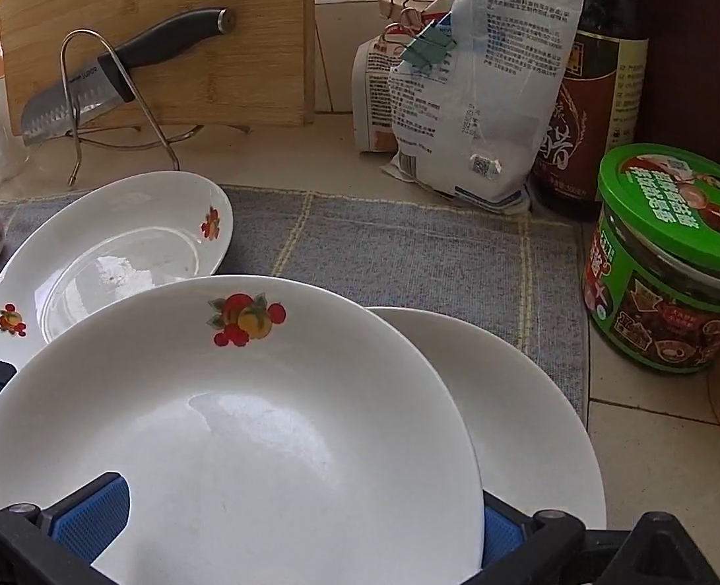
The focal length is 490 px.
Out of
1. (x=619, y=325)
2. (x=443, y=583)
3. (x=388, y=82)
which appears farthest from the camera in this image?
(x=388, y=82)

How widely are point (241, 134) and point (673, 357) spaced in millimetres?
381

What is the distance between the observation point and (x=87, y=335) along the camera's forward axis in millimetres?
159

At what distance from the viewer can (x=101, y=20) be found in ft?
1.059

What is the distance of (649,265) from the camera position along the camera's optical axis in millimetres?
193

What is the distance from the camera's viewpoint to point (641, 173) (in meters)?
0.214

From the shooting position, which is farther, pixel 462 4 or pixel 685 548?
pixel 462 4

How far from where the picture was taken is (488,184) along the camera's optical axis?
0.289 metres

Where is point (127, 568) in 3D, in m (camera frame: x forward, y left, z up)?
(0.125, 0.073, -0.087)

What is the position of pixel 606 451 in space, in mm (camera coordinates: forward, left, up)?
(199, -117, -68)

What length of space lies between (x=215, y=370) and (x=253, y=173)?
0.242 metres

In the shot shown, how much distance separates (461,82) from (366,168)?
111mm

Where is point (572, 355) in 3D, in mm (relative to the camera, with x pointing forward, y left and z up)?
(233, -110, -29)

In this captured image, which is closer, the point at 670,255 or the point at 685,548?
the point at 685,548

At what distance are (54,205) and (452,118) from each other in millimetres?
354

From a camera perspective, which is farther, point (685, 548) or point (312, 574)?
point (312, 574)

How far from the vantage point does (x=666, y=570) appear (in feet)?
0.219

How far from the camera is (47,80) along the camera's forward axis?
1.217ft

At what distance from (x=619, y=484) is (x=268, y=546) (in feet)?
0.518

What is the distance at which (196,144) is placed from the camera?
0.422 meters

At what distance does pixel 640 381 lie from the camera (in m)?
0.222

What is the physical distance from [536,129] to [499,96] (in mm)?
28

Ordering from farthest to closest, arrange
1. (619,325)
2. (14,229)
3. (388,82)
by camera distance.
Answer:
1. (14,229)
2. (388,82)
3. (619,325)
